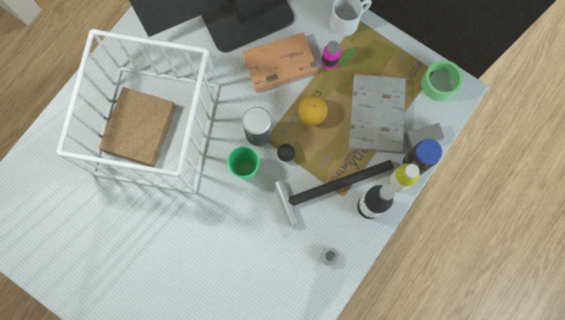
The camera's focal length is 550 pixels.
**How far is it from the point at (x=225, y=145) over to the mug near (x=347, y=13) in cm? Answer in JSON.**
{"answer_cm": 47}

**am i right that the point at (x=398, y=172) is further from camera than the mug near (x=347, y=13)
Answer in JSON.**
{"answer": false}

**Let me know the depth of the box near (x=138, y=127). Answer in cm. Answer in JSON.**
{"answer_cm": 132}

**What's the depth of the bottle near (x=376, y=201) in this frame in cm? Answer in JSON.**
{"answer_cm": 116}

